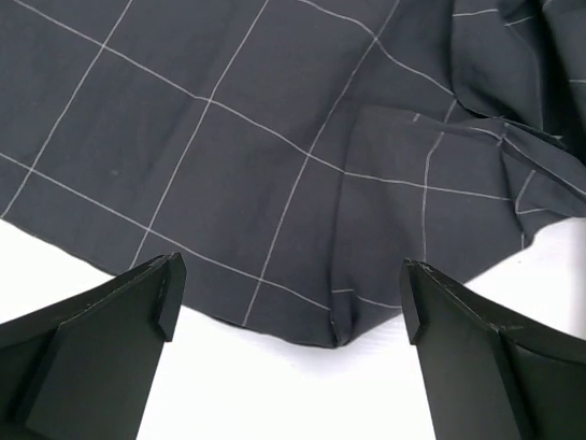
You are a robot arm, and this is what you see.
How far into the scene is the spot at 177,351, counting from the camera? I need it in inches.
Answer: 11.9in
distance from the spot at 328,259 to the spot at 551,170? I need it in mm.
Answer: 169mm
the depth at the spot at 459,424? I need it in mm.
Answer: 97mm
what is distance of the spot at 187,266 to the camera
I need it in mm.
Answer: 293mm
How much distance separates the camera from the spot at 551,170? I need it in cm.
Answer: 28.8cm
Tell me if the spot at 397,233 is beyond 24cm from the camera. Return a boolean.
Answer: true
